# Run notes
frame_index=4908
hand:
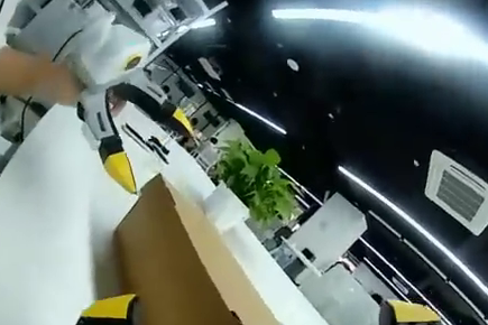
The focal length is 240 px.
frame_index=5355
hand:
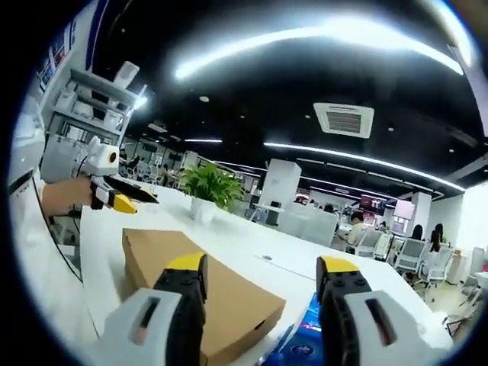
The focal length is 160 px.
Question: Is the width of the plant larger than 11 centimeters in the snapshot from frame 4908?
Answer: Yes

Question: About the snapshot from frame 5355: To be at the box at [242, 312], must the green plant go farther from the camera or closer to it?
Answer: closer

